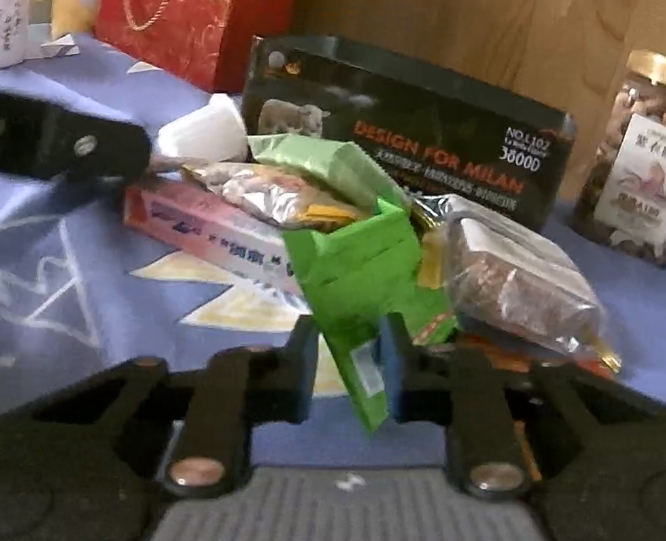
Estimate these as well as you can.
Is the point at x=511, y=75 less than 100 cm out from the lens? yes
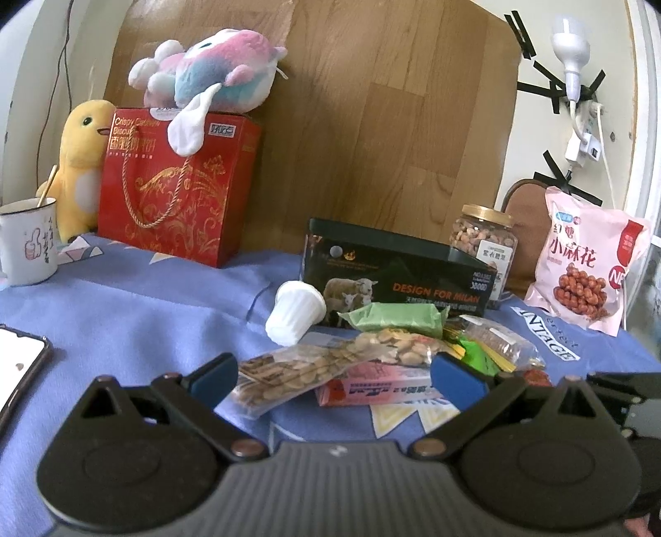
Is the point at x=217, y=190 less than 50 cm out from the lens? yes
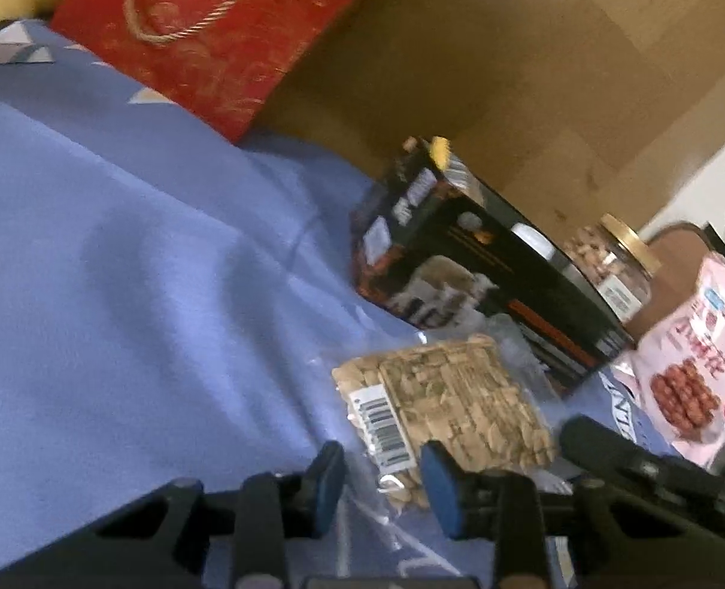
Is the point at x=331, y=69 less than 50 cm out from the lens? yes
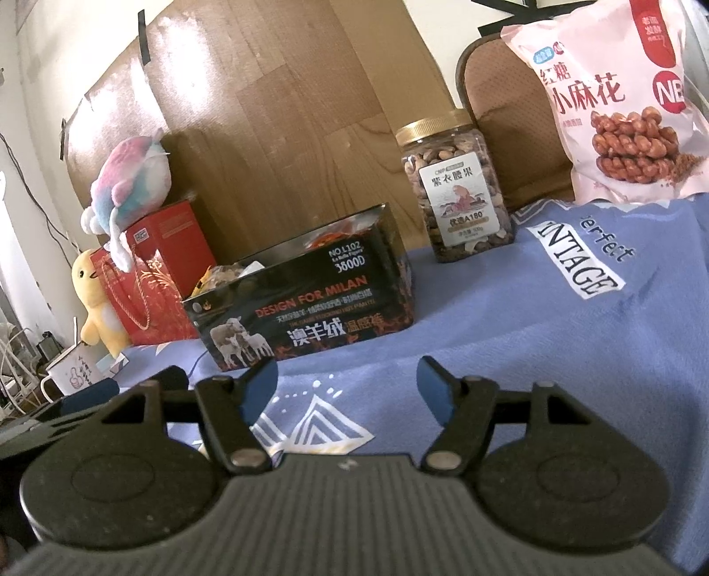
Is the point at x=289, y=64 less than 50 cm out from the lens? yes
